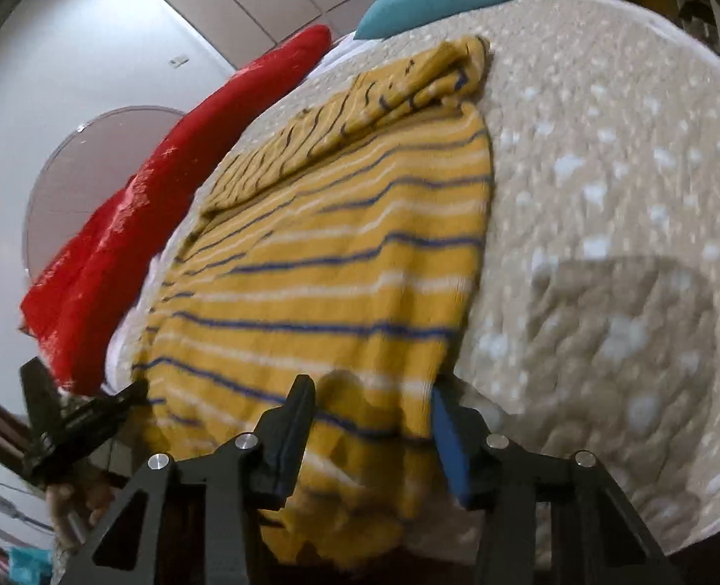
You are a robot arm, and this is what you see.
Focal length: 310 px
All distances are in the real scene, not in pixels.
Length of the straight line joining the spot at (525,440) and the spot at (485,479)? I'd say 38 millimeters.
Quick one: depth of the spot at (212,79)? Looks like 1660 millimeters.
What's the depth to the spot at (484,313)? Roughly 118 millimeters.
